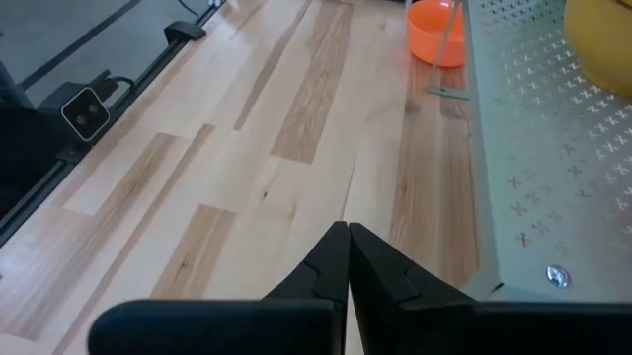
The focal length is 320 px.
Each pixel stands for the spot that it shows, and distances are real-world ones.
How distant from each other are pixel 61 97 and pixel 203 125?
0.132 meters

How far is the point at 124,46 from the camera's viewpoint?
1.962m

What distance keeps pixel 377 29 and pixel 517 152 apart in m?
0.407

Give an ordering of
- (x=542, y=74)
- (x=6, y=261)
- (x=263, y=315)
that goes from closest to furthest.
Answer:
(x=263, y=315)
(x=542, y=74)
(x=6, y=261)

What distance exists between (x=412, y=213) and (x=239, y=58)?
12.49 inches

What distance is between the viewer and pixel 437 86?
1.370 ft

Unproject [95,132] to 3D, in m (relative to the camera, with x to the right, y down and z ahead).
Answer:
(-0.235, -0.050, 0.334)

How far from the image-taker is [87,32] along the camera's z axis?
2.063m

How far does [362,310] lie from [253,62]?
0.419 m

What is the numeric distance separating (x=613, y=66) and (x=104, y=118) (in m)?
0.431

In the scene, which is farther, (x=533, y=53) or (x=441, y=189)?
(x=441, y=189)

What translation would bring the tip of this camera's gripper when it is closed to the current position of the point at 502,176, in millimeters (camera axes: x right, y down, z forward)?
(82, -20, 49)

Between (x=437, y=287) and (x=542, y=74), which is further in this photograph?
(x=542, y=74)

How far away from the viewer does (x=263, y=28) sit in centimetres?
49.6

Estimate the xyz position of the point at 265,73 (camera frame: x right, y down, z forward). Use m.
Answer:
(-0.070, -0.142, 0.426)

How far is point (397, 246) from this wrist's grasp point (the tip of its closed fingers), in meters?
0.186

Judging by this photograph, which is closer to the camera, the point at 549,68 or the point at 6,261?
the point at 549,68

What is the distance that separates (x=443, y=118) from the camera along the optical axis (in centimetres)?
38.2

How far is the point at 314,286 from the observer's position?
62 millimetres

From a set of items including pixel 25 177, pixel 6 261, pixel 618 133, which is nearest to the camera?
pixel 618 133

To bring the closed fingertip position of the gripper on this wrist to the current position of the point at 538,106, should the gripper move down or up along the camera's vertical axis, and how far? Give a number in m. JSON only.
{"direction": "up", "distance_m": 0.062}

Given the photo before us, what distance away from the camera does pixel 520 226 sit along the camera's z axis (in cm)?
14.0

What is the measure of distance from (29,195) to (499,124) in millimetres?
396

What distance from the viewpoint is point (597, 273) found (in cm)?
12.7

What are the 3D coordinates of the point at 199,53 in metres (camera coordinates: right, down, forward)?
(-0.166, -0.178, 0.448)

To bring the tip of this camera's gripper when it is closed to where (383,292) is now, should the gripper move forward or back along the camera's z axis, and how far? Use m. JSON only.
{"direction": "back", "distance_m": 0.044}

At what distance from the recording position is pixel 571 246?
134mm
